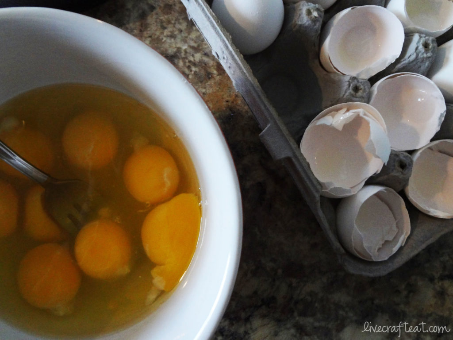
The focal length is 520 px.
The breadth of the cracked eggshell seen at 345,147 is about 4.7 cm.
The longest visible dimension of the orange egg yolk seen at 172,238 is 4.9 cm.
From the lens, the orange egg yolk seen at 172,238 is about 25.9 cm away.
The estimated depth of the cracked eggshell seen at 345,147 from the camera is 29.6 cm.
